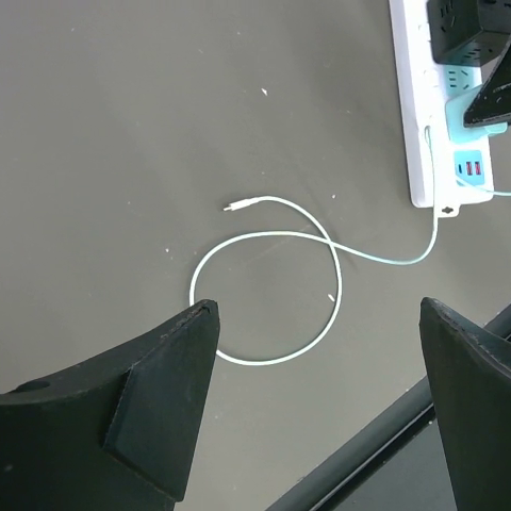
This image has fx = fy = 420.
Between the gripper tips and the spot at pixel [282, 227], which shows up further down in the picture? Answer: The gripper tips
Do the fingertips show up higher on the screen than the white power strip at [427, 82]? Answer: No
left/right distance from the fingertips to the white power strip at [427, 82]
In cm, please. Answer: Right by 9.9 centimetres
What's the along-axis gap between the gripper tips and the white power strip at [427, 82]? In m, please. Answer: About 0.285 metres
